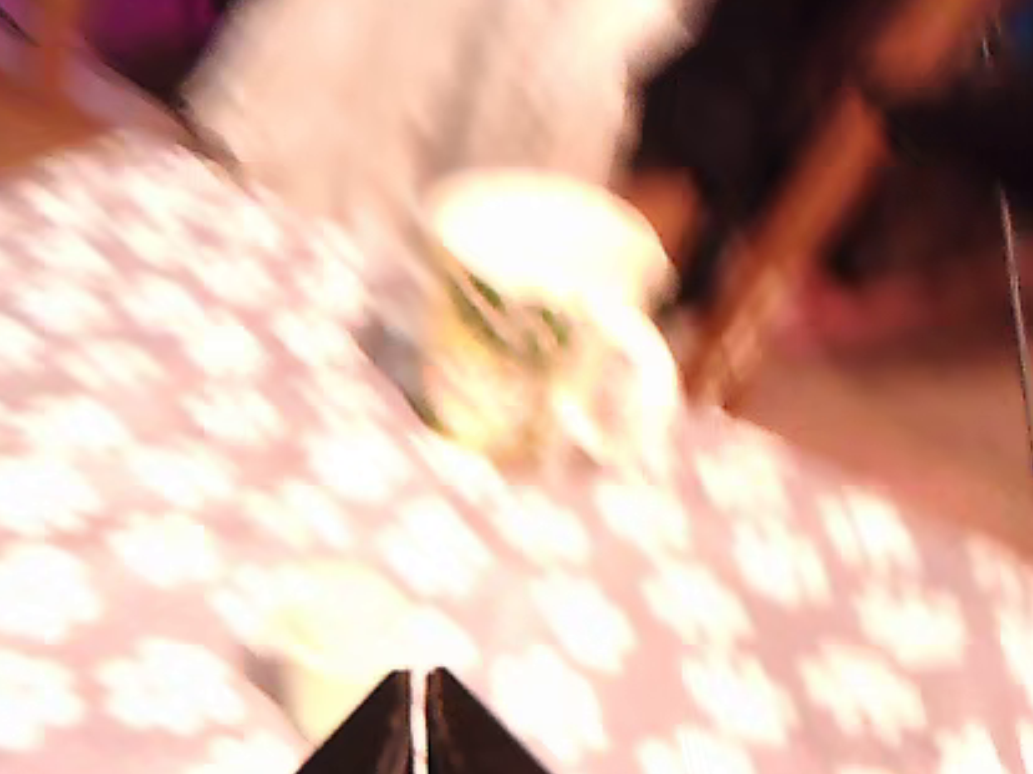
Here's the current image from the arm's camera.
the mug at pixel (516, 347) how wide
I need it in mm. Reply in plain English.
The estimated width of the mug at pixel (516, 347) is 74 millimeters.
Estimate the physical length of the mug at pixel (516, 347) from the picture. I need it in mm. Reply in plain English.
Taking its longest dimension, the mug at pixel (516, 347) measures about 109 millimeters.
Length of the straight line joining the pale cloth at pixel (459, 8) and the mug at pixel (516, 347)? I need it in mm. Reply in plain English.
Going straight from the pale cloth at pixel (459, 8) to the mug at pixel (516, 347) covers 349 millimeters.
